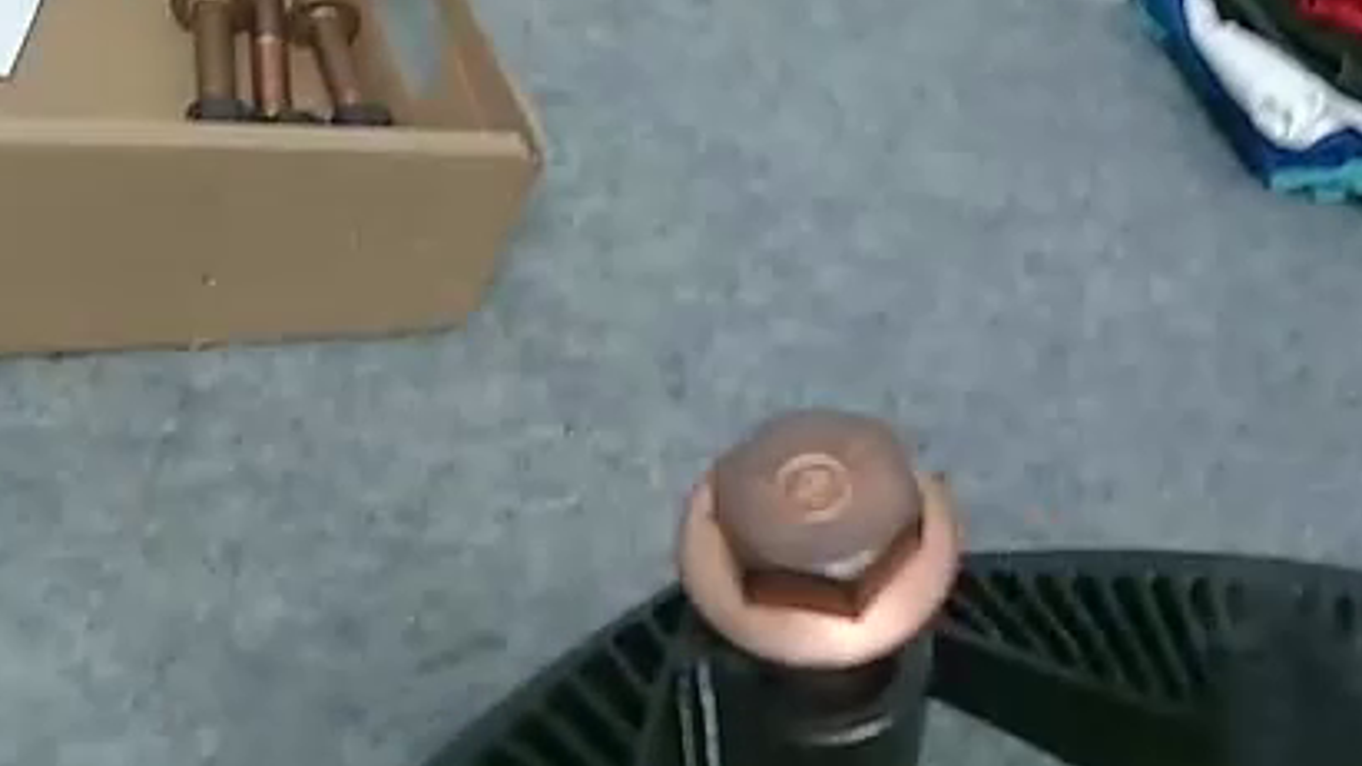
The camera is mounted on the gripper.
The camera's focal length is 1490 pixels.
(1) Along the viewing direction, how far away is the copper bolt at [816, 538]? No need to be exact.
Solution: Somewhere near 11 cm.
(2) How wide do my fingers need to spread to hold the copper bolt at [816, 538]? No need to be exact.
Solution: Approximately 2 cm.
